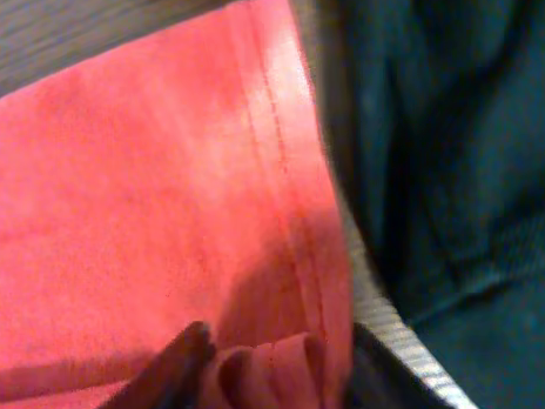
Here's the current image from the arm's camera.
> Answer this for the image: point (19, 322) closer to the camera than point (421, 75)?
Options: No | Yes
No
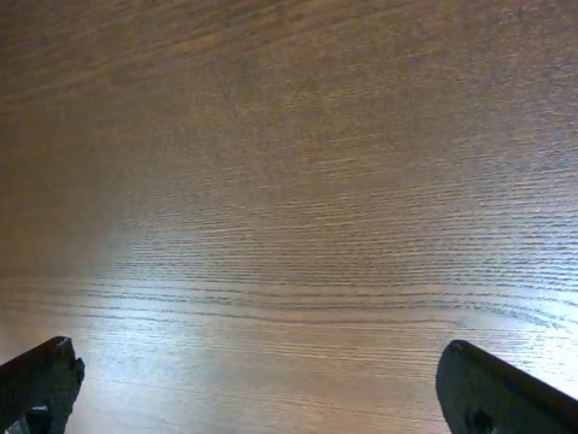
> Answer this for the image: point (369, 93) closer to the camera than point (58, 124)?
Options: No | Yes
Yes
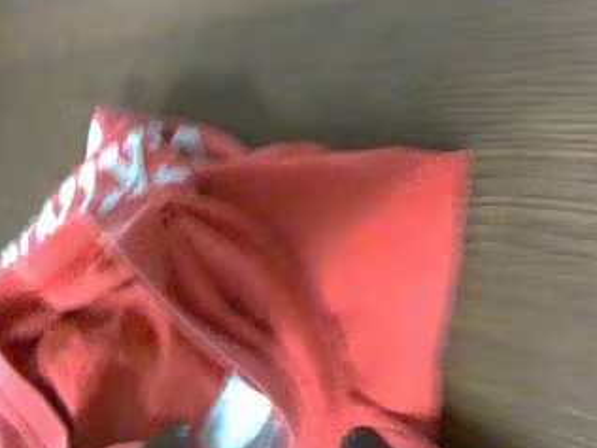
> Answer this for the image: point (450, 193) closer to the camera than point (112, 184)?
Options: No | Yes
Yes
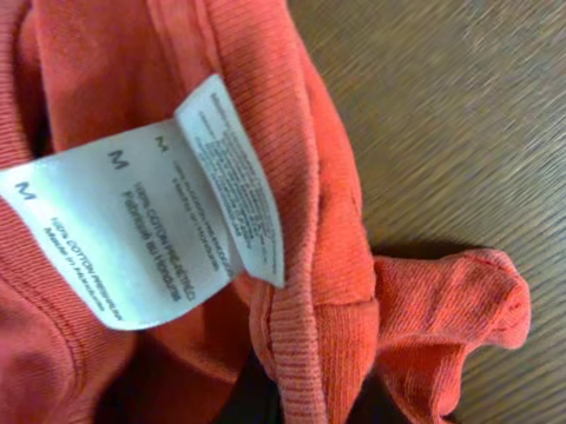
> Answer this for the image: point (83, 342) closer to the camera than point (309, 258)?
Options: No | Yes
No
